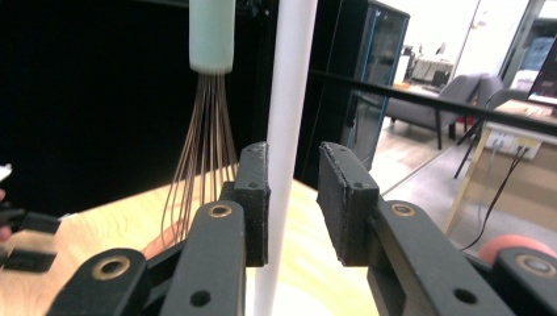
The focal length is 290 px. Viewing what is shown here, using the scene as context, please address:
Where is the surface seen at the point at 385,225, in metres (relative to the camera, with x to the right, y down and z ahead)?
(0.026, 0.016, 0.068)

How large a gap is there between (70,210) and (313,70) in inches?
44.61

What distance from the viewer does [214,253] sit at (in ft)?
0.19

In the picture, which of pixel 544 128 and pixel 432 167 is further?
pixel 432 167

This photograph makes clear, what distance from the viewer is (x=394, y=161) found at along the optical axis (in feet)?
8.34

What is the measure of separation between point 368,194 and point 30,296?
1.415 feet

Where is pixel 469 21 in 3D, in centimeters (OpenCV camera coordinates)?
(255.5, -180.9, 377.0)

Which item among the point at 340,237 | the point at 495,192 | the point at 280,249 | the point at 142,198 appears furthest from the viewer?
the point at 495,192

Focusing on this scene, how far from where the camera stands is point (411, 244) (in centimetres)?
6.0

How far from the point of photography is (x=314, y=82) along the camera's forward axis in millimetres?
1412

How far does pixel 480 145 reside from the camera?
50.17 inches

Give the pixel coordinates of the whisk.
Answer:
(208, 132)

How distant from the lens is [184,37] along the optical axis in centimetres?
111.2

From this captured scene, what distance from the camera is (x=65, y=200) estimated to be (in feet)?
3.30

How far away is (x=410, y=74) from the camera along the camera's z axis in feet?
14.25

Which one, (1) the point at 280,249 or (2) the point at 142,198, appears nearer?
(1) the point at 280,249

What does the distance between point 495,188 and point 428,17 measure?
12.234 feet

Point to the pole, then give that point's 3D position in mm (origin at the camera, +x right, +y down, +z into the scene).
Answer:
[288, 79], at (6, -42, 156)

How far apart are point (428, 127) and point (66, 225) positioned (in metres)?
3.04
